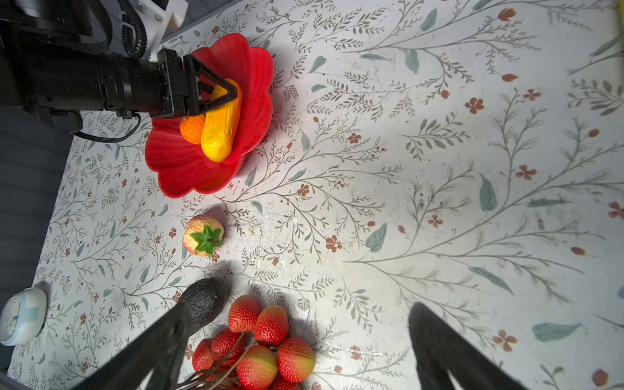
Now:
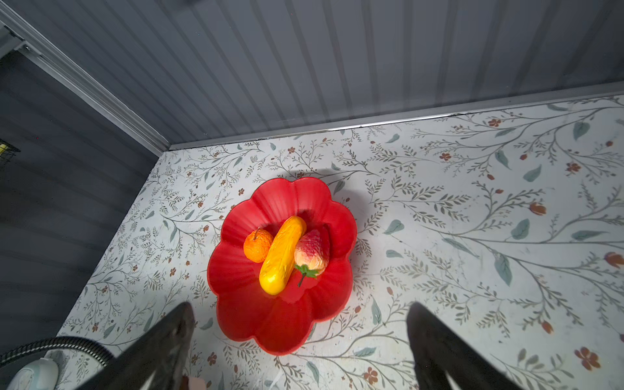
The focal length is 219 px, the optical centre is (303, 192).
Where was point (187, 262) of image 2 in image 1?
[136, 170]
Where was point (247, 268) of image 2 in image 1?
[189, 150]
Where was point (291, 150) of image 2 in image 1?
[215, 30]
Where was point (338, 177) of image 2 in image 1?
[263, 38]
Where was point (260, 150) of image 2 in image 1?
[185, 42]
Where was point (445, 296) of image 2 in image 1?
[363, 104]
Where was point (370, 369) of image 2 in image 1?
[303, 184]
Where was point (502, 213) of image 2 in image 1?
[414, 11]
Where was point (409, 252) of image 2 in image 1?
[331, 80]
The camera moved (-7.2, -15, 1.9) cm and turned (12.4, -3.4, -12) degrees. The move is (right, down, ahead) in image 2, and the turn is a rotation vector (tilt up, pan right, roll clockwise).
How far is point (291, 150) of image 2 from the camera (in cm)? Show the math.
Match in image 1: (215, 30)
Lens distortion: small, but non-square pixels can throw off triangulation
Depth by eye ~ 51.9 cm
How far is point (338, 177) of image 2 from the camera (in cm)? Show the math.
Match in image 1: (263, 38)
Lens distortion: small, but non-square pixels can throw off triangulation
Depth by eye ~ 43.2 cm
